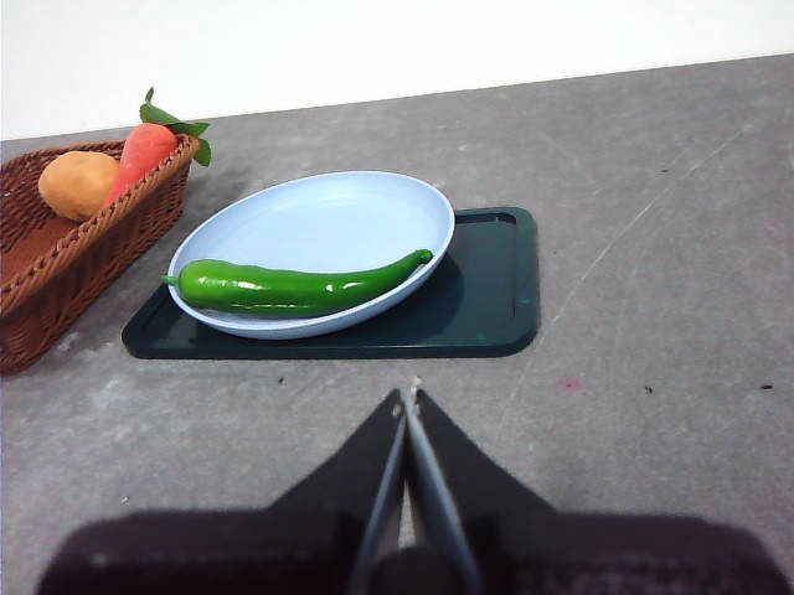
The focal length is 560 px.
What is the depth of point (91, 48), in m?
0.741
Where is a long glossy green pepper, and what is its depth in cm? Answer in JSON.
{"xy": [292, 285], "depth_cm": 34.2}
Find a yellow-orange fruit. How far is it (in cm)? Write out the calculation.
Pixel: (77, 184)
Edges: (62, 216), (88, 152)
Apparent size = sqrt((88 - 62)^2 + (216 - 152)^2) = 69 px
Real size: about 6.2 cm
Distance = focal length * real size / apparent size = 560 * 6.2 / 69 = 50.3 cm
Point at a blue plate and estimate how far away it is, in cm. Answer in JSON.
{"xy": [321, 211], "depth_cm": 46.2}
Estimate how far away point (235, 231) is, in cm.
44.2
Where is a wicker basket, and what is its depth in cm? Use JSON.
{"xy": [50, 272], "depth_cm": 34.3}
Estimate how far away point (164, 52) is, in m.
0.733
